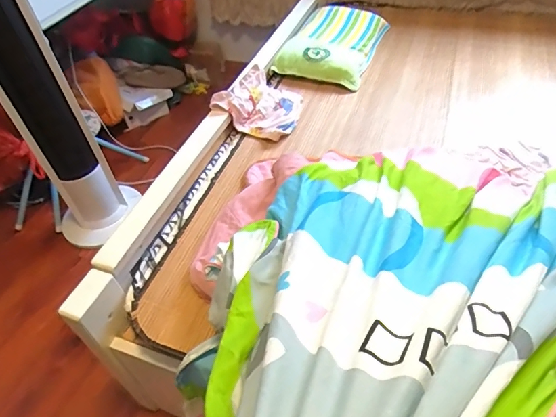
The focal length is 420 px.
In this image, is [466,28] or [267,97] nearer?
[267,97]

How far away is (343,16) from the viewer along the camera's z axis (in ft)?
4.694

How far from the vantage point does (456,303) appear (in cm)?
45.8

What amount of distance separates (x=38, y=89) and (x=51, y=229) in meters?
0.588

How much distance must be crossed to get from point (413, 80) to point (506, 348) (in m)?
0.996

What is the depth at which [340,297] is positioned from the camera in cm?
49.1

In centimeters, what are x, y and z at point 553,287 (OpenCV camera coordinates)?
(34.0, 9.7, 51.6)

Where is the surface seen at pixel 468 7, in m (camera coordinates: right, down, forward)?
(0.721, -0.760, 1.580)

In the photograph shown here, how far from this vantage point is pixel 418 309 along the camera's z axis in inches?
18.14

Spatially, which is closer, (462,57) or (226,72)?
(462,57)

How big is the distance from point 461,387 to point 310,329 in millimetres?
177

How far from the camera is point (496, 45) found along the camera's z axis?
4.514 feet

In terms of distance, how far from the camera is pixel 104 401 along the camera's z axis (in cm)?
102.4

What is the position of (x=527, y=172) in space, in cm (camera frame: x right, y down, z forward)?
(56.1, -8.1, 94.0)

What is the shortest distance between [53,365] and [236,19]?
1513 millimetres

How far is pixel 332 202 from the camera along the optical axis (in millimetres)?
711

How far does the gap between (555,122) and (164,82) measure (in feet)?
4.721

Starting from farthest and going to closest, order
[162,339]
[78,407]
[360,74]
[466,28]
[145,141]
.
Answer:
[145,141] → [466,28] → [360,74] → [78,407] → [162,339]

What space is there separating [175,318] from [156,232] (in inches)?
7.98

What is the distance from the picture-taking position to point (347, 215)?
674 mm

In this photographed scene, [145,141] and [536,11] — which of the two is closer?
[536,11]

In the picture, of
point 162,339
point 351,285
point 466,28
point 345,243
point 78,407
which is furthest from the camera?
point 466,28

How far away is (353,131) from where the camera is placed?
1.105m
